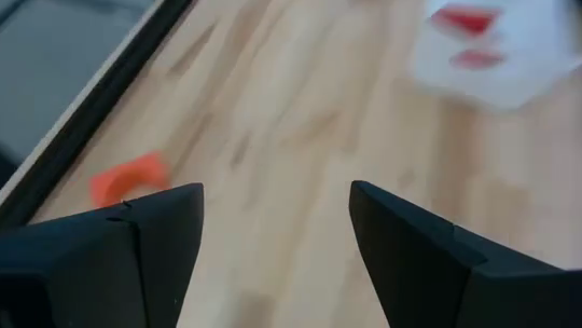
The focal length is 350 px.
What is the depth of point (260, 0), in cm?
48.3
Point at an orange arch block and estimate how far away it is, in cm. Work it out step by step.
Pixel: (139, 173)
Endpoints: (91, 190), (166, 168)
Apparent span = √((166 − 91)² + (190 − 168)²) = 78 px
Actual span ≈ 7.1 cm
Depth = focal length × actual span / apparent span = 350 × 7.1 / 78 = 31.9 cm
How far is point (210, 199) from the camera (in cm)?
32.7
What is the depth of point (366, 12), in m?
0.465
